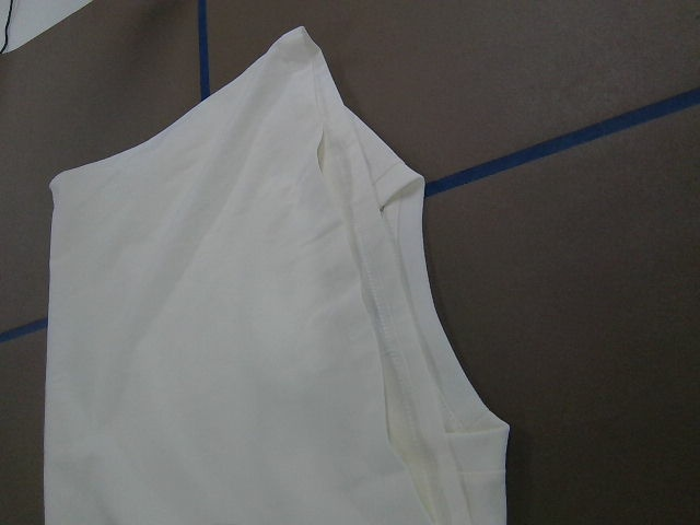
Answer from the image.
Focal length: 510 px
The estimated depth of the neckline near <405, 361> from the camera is 30.6 centimetres.
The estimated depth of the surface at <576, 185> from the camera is 30.1 centimetres.
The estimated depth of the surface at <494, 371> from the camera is 28.6 centimetres.
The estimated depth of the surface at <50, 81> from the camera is 59.1 centimetres.
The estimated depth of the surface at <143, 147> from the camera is 47.6 centimetres.
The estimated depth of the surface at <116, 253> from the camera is 44.3 centimetres.
